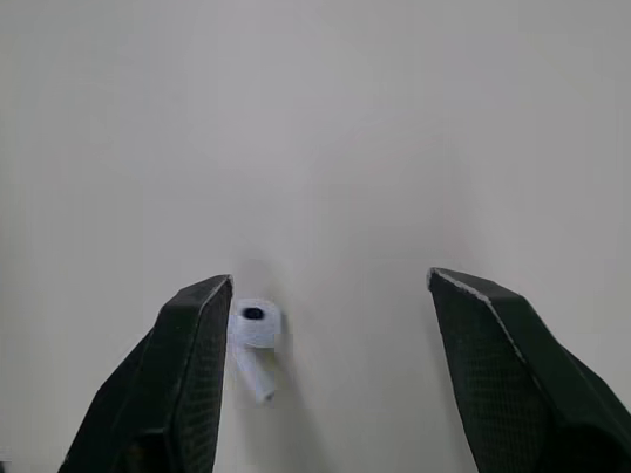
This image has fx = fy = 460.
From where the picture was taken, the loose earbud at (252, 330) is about 116 mm away.
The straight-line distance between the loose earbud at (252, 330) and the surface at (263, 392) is 17 mm.
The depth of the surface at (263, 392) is 118 mm.
